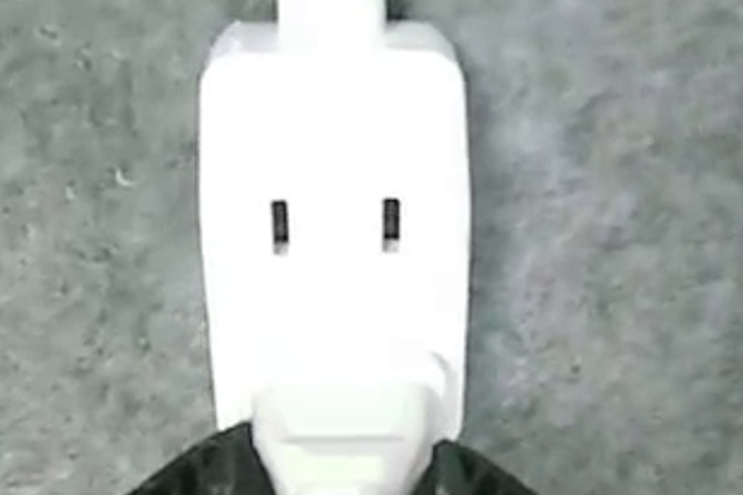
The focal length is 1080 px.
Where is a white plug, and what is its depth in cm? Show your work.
Location: (333, 106)
Edge pixels: (207, 301), (467, 301)
Apparent size = 467 - 207 = 260 px
Physical size ≈ 2.9 cm
Distance from the camera = focal length × physical size / apparent size = 1080 × 2.9 / 260 = 12.0 cm
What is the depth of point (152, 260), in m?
0.138
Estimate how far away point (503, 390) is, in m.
0.146
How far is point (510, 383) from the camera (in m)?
0.146
